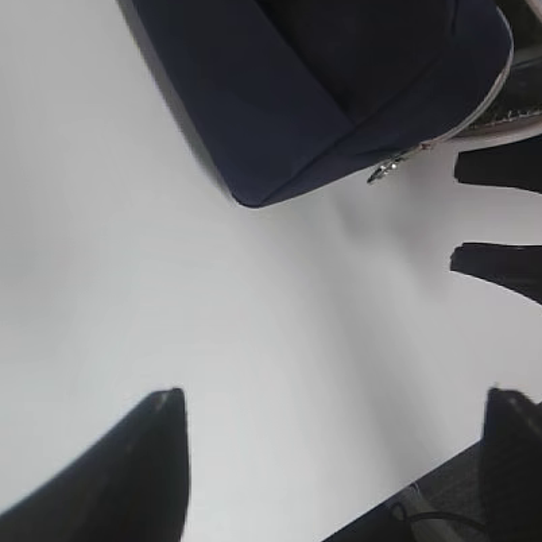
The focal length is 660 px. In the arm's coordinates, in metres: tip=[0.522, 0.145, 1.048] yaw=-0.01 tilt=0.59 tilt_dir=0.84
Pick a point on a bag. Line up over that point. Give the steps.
Bag: at (329, 78)
Spot straight below the gripper: (119, 346)
Error right in the picture ≈ 0.072 m
Error up in the picture ≈ 0.126 m
Picture right, in the arm's axes = (cos(yaw), sin(yaw)) = (cos(-0.01), sin(-0.01)) = (1.000, -0.010)
Picture up, in the arm's axes = (-sin(yaw), cos(yaw)) = (0.010, 1.000)
Move = error right · picture right + error up · picture up = 0.072 · (1.000, -0.010) + 0.126 · (0.010, 1.000) = (0.073, 0.125) m
New position = tip + move = (0.522, 0.145) + (0.073, 0.125) = (0.595, 0.270) m
Length of the move = √(0.073² + 0.125²) = 0.145 m
Lined up already (within 0.02 m)? 0.145 ≥ 0.02, so no
